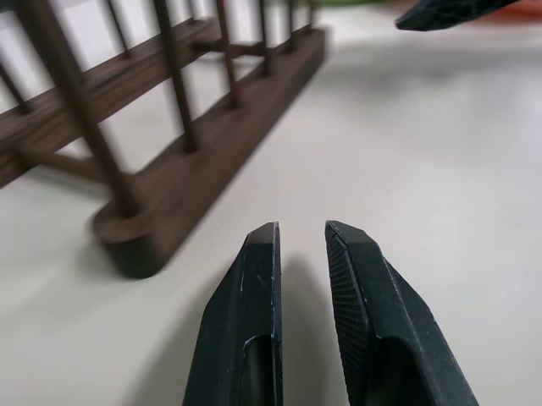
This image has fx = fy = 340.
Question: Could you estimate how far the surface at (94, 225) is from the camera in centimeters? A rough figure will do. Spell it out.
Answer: Twelve centimetres

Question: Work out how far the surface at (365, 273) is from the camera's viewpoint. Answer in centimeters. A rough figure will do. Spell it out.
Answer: Seven centimetres

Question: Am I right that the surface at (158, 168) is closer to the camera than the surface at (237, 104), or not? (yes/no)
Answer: Yes

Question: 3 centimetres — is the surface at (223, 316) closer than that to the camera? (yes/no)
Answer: No

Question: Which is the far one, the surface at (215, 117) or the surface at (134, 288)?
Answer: The surface at (215, 117)

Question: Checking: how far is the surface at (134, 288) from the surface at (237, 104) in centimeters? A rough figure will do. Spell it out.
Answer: Eleven centimetres

